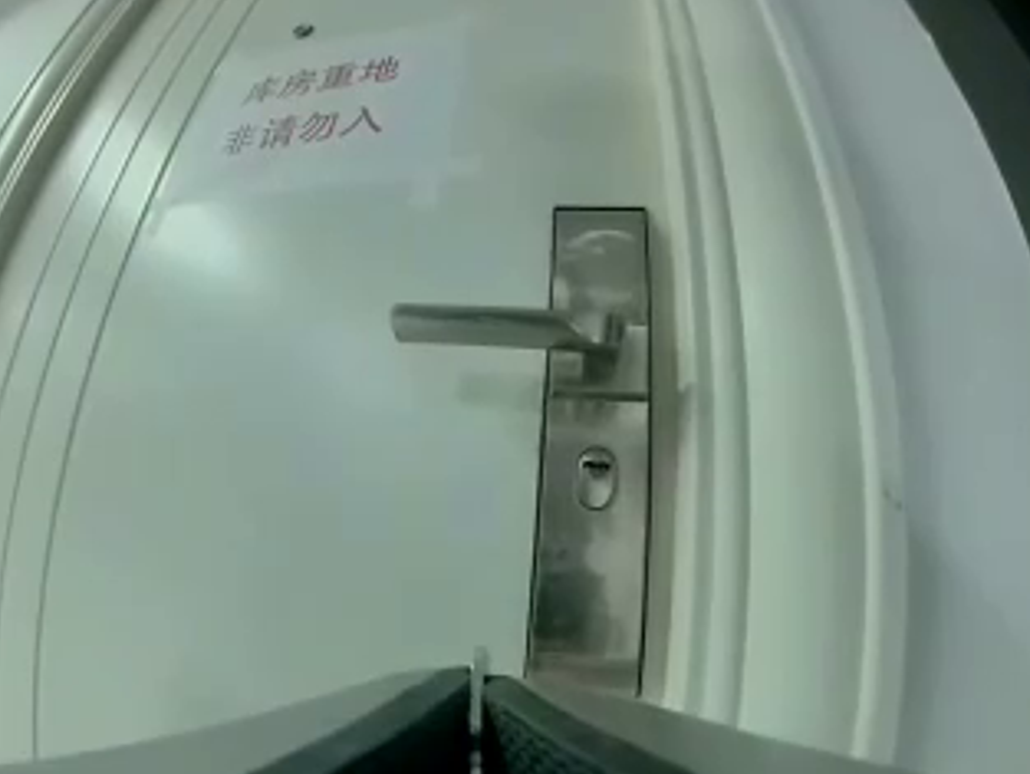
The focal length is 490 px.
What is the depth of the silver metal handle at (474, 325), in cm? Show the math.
Actual span ≈ 13.0 cm
Edge pixels: (392, 320), (618, 336)
Apparent span = √((618 − 392)² + (336 − 320)²) = 227 px
Distance = focal length × actual span / apparent span = 490 × 13.0 / 227 = 28.1 cm
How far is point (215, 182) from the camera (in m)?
0.441
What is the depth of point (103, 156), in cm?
50.1
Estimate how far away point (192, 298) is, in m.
0.404
